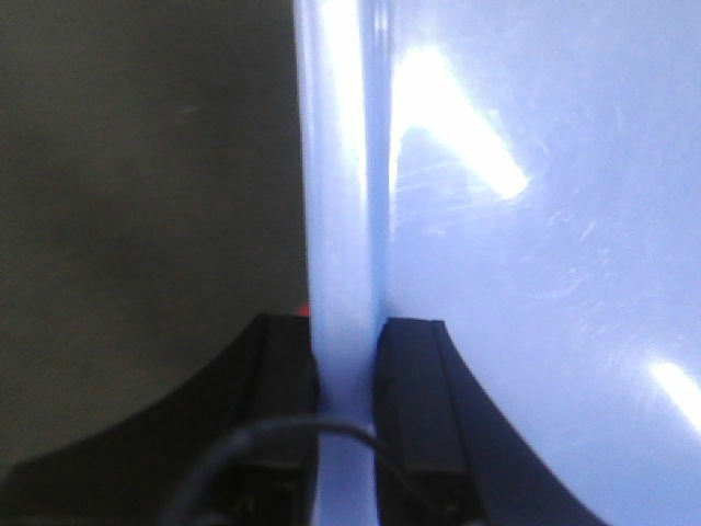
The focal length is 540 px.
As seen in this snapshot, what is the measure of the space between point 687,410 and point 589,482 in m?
0.04

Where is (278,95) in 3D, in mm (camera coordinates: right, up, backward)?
(-36, 88, -333)

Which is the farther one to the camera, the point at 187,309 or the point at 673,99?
the point at 187,309

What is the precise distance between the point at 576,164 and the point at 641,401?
7.6cm

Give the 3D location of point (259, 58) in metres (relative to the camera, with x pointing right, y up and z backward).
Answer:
(-0.046, 0.107, -0.323)

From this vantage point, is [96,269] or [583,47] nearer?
[583,47]

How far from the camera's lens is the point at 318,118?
0.11 m

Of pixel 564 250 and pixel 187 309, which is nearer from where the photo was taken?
pixel 564 250

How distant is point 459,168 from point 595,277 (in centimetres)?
5.2

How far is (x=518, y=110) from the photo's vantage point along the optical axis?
0.473 ft

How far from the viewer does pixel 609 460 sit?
17.0cm

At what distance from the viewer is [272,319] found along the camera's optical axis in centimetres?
10.5

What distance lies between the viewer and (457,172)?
14.8 centimetres

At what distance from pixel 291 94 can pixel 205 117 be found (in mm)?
59

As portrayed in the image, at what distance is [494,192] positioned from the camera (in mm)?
150

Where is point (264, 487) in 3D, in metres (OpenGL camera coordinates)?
(-0.010, -0.033, -0.072)

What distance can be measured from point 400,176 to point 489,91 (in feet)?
0.11

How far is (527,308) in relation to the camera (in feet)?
0.52

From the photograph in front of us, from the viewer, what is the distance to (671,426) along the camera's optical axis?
6.61 inches

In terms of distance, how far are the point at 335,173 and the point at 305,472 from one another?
58 mm

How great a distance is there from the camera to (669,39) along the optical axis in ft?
0.48
